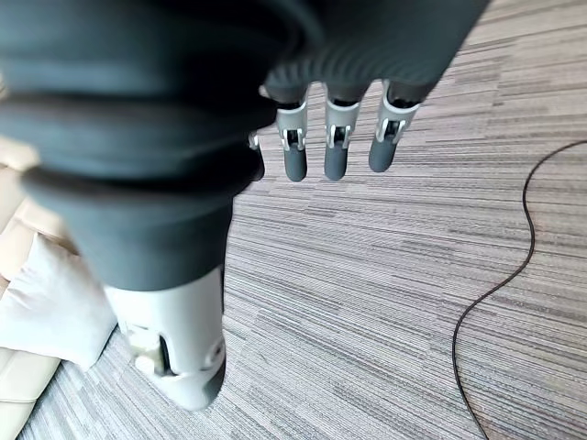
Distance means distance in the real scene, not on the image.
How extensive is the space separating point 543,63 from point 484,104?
0.536 feet

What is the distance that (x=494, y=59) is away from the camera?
0.81 meters

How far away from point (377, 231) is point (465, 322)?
11.14 inches

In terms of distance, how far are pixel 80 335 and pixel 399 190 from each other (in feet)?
4.02

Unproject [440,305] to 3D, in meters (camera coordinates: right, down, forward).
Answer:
(0.333, 0.152, 0.610)

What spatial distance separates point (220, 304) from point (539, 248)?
71.6 cm

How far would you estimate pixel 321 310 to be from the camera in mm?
747

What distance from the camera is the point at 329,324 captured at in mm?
718

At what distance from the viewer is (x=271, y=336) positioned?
78.7cm

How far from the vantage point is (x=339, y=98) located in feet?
0.40

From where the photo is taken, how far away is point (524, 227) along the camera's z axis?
23.37 inches

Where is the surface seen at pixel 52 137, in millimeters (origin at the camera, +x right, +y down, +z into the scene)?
(-33, -14, 42)

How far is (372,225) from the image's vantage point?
78.0cm

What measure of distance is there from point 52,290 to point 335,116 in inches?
50.04

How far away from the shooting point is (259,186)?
3.703ft

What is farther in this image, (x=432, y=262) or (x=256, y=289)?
(x=256, y=289)

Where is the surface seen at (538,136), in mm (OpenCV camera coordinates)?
(580, -218, 656)

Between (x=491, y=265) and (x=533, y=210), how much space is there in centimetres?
14.6

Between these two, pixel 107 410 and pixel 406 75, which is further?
pixel 107 410

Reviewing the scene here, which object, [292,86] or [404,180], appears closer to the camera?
[292,86]

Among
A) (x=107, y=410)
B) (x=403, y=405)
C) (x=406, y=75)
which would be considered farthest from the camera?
(x=107, y=410)

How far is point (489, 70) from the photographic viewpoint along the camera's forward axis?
0.80 metres

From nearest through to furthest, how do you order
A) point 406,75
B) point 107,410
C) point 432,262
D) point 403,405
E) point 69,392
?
point 406,75 < point 403,405 < point 432,262 < point 107,410 < point 69,392
